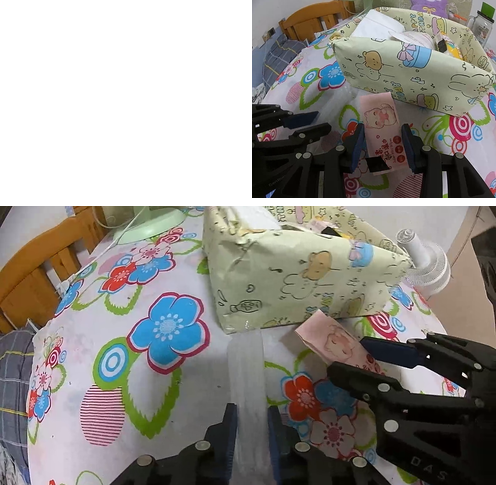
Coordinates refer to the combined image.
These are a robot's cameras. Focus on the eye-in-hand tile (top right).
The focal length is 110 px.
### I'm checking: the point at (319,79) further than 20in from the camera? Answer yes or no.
no

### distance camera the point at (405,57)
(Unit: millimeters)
93mm

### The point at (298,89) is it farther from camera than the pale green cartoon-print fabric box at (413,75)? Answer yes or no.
yes

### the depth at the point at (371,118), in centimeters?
12cm

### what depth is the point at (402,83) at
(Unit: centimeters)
13cm

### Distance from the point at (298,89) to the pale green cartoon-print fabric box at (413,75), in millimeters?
240mm

